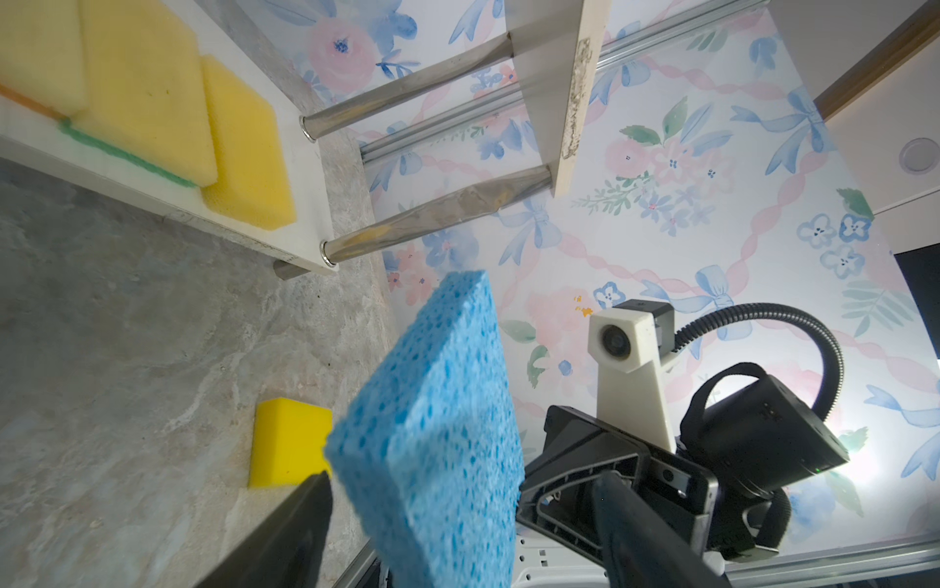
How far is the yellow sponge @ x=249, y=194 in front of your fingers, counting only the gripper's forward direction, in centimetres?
20.3 centimetres
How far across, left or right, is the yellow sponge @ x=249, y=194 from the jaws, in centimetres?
16.1 centimetres left
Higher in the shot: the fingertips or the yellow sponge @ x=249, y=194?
the yellow sponge @ x=249, y=194
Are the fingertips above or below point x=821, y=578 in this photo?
above
